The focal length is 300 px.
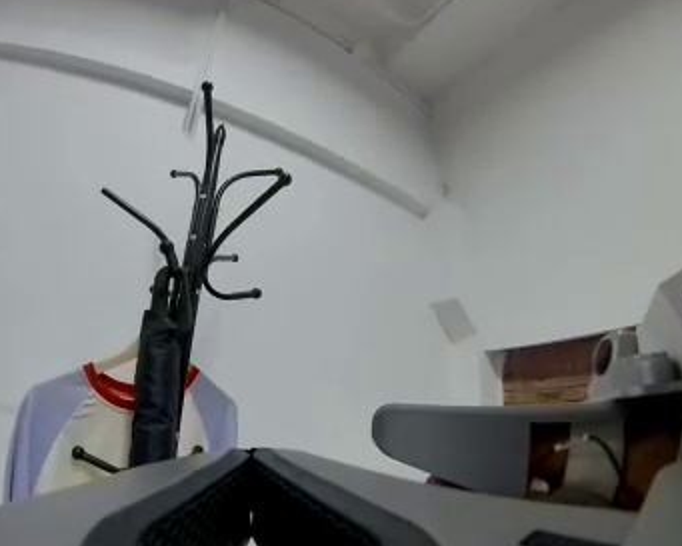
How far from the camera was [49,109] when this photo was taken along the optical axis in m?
0.63

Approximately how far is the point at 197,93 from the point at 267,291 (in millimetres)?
815

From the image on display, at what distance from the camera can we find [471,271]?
1.64 m

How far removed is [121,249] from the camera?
0.69m

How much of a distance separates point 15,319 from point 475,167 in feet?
7.37

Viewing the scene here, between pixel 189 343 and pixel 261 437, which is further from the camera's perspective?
pixel 261 437

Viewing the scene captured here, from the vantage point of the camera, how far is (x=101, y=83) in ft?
2.56

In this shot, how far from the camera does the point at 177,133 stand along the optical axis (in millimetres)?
928

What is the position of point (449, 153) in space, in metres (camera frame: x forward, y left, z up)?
(2.008, -0.739, 0.789)

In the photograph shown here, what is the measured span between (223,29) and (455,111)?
1585 mm

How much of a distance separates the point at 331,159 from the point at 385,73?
1121 mm

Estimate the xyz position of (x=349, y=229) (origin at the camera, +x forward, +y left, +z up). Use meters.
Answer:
(1.334, -0.037, 0.191)

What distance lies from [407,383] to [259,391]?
0.70 metres

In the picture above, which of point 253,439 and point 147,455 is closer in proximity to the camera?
point 147,455

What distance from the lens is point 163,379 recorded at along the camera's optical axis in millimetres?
359

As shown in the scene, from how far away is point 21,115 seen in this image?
563 millimetres

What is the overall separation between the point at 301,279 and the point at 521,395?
1264 mm

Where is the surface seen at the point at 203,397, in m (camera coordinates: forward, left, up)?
(0.538, 0.271, -0.257)

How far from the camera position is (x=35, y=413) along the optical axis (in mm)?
253

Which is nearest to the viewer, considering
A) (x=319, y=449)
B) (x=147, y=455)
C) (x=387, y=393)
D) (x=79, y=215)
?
(x=147, y=455)

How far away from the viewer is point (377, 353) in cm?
121.7

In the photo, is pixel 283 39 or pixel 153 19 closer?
pixel 153 19

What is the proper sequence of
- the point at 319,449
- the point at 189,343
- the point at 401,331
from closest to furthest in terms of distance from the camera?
the point at 189,343, the point at 319,449, the point at 401,331
